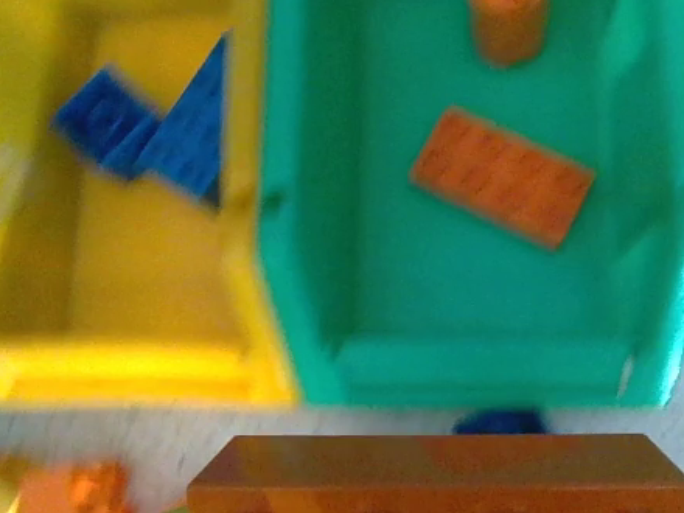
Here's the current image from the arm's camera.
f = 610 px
the blue brick at pixel (181, 153) ↔ the blue lego at pixel (109, 125) distance (centimeters): 3
width across the blue lego at pixel (109, 125) (centimeters): 3
the blue lego at pixel (109, 125) depth value (centimeters): 24
